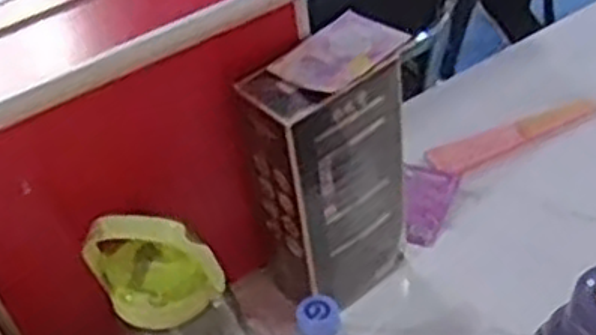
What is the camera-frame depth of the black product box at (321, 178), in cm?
83.2
